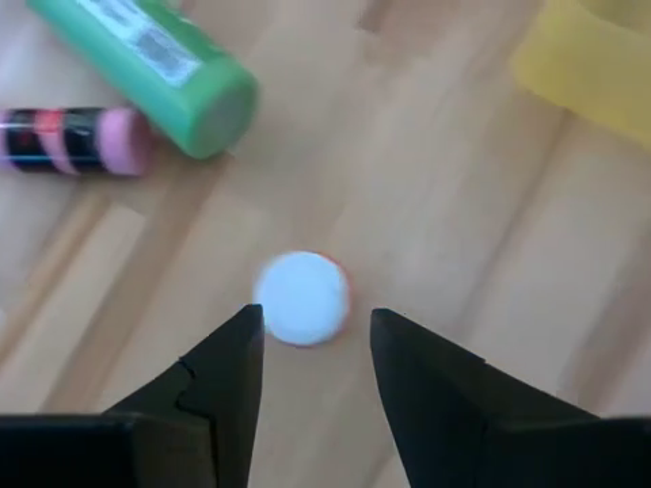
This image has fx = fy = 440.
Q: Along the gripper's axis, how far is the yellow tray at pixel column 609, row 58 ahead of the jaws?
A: 4.3 inches
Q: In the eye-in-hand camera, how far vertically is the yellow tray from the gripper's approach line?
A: Up by 2.7 inches
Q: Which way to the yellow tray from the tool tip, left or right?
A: Right
